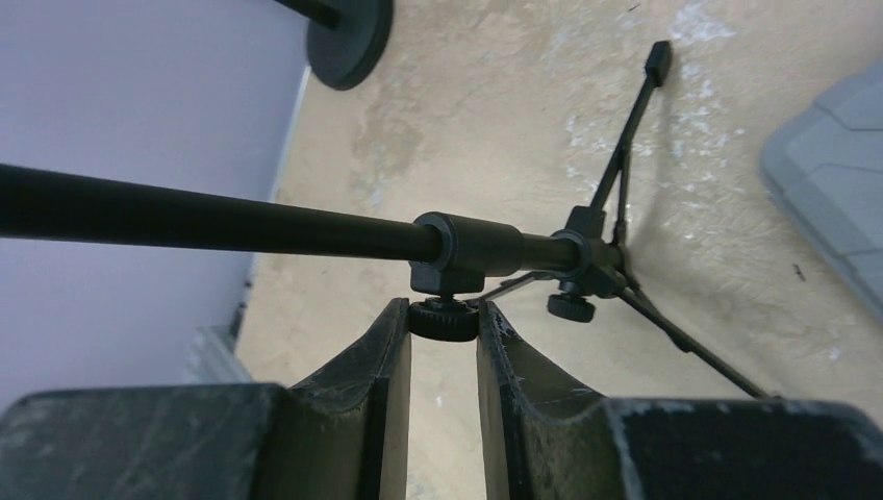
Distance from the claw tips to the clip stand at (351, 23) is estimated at 13.3 in.
